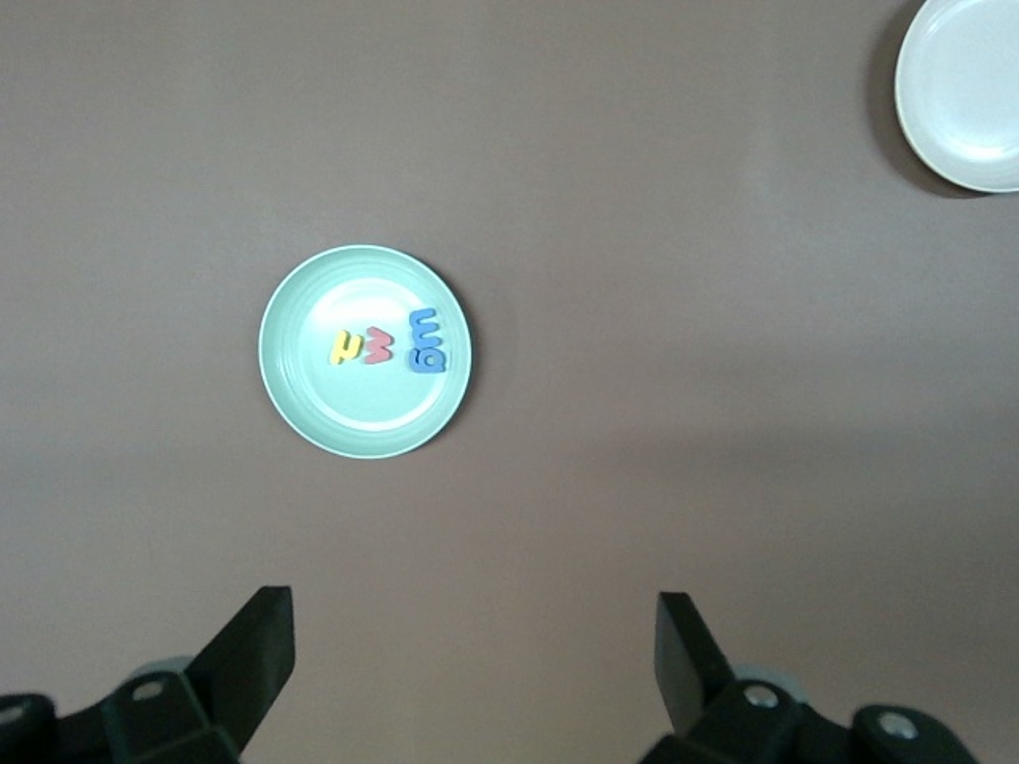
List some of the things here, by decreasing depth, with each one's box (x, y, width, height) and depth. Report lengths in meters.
- mint green plate: [260, 245, 211, 213]; 0.593 m
- yellow letter: [330, 329, 33, 35]; 0.592 m
- white plate: [895, 0, 124, 193]; 0.545 m

